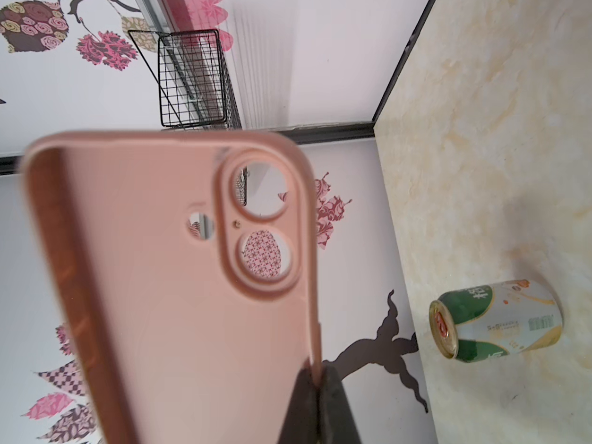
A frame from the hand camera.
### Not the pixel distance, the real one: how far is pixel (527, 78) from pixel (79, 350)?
0.40 meters.

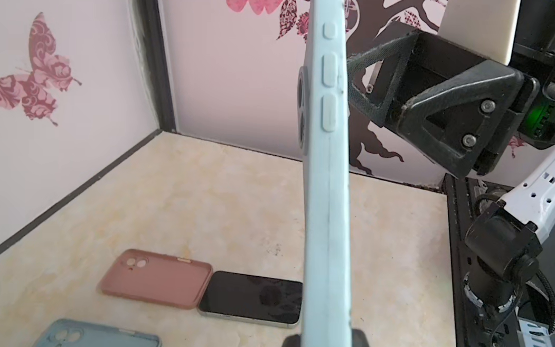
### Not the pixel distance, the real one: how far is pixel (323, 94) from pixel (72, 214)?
0.72 meters.

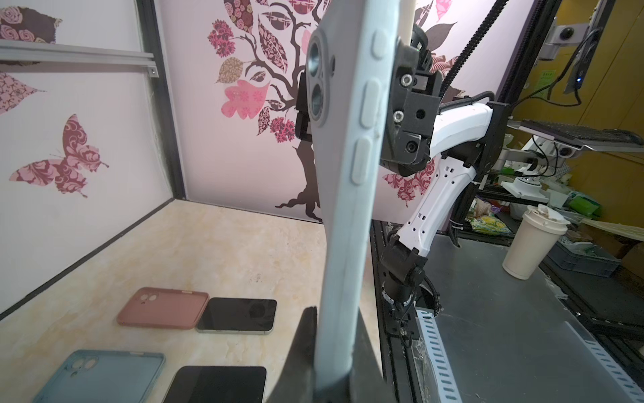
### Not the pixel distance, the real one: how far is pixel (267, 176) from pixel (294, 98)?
0.27 meters.

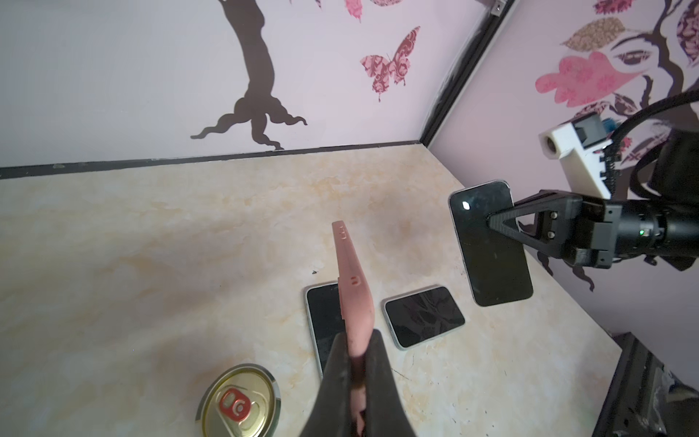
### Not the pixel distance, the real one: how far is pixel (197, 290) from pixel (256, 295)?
0.08 meters.

